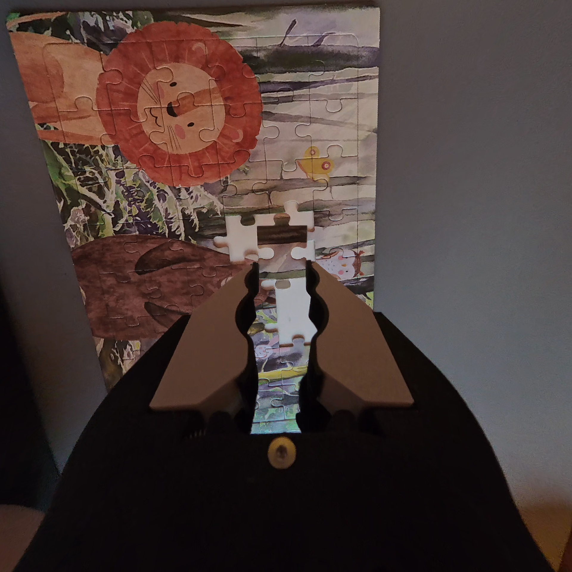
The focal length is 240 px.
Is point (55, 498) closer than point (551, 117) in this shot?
Yes

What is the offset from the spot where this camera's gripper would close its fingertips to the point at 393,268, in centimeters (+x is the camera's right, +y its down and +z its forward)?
(8.3, 0.0, 2.9)

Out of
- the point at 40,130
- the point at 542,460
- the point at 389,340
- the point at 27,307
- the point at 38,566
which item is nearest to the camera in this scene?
the point at 38,566

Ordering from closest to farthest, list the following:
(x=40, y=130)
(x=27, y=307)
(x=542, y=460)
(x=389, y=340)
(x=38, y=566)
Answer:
(x=38, y=566) < (x=389, y=340) < (x=40, y=130) < (x=27, y=307) < (x=542, y=460)

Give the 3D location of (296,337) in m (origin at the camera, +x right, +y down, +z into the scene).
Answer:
(0.008, 0.041, 0.191)

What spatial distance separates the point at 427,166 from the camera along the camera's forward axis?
167 mm

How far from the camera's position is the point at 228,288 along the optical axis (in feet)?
0.360

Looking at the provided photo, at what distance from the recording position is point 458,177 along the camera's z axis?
16.9 centimetres

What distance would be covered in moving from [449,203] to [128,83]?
0.740ft

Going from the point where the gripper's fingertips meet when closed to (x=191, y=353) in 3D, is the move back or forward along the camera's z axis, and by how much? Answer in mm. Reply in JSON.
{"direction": "back", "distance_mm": 75}

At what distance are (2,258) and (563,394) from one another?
46.4 cm

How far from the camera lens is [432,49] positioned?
0.151 metres

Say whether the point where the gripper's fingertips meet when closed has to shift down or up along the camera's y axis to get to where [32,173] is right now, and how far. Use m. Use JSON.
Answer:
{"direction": "up", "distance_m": 0.060}

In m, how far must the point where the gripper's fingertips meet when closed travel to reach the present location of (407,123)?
0.126

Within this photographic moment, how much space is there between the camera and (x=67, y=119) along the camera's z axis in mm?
150

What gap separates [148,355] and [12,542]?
0.217 meters

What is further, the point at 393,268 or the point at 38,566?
the point at 393,268

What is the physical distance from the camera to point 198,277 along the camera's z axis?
0.177 meters

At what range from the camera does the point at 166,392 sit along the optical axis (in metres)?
0.066

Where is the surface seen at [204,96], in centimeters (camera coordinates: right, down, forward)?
(-5.1, -11.9, 15.1)

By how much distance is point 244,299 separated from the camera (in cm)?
10.3

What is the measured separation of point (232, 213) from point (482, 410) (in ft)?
0.893

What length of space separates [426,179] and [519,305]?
0.129 m

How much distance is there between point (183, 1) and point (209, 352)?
0.662 ft

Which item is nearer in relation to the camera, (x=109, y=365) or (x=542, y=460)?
(x=109, y=365)

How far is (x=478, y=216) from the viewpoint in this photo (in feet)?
0.576

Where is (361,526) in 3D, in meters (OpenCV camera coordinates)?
(0.013, 0.041, 0.041)
